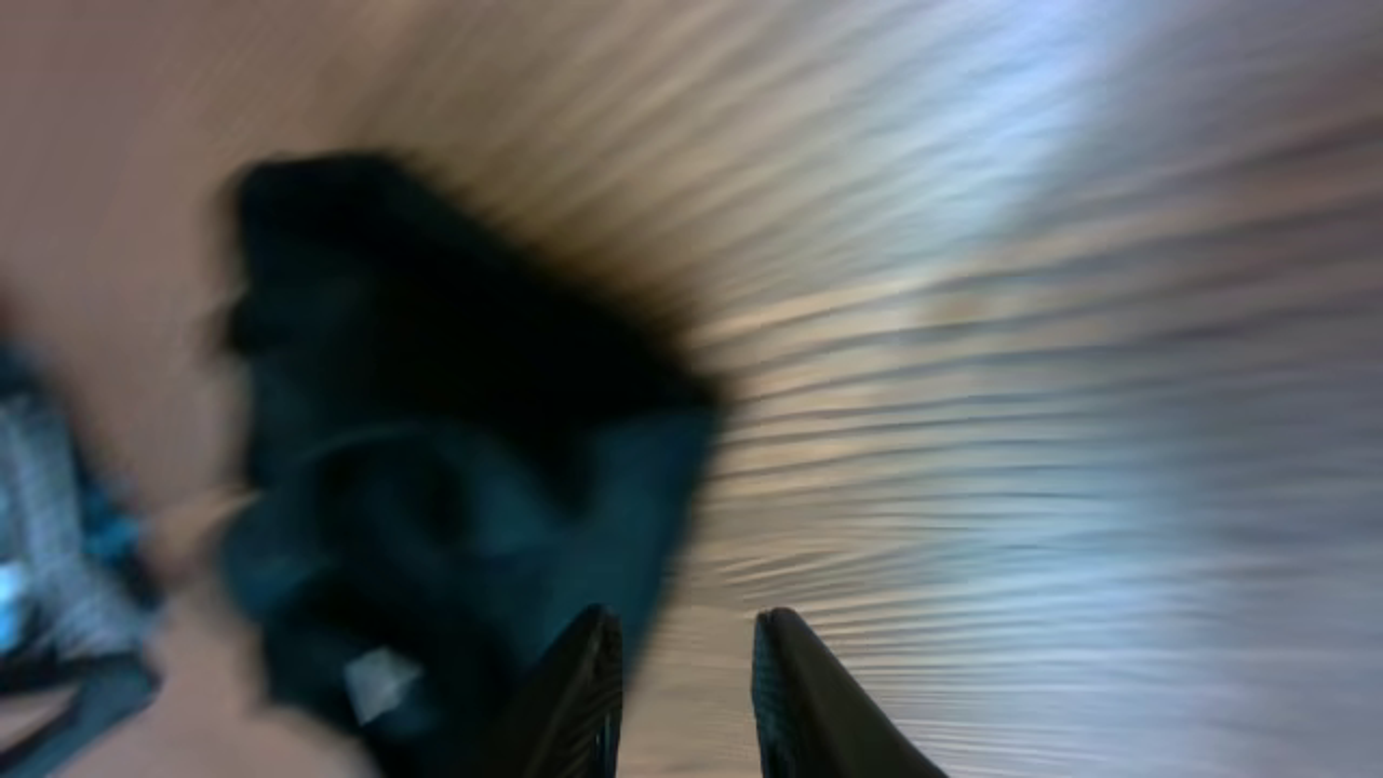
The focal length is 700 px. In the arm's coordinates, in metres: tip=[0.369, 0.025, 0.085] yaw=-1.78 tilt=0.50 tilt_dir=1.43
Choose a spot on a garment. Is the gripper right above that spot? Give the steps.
Garment: at (482, 431)
Going straight down, the gripper lands at: (874, 379)
Gap right in the picture ≈ -0.110 m
Gap up in the picture ≈ -0.035 m
Picture right, in the arm's axes = (cos(yaw), sin(yaw)) = (cos(-1.78), sin(-1.78)) = (-0.208, -0.978)
Picture up, in the arm's axes = (-sin(yaw), cos(yaw)) = (0.978, -0.208)
Move = gap right × picture right + gap up × picture up = -0.110 × (-0.208, -0.978) + (-0.035) × (0.978, -0.208) = (-0.011, 0.115) m
Goal = tip + move = (0.369, 0.025) + (-0.011, 0.115) = (0.358, 0.140) m
Distance to move = √((-0.011)² + 0.115²) = 0.116 m
Lined up (within 0.02 m)? 0.116 ≥ 0.02, so no
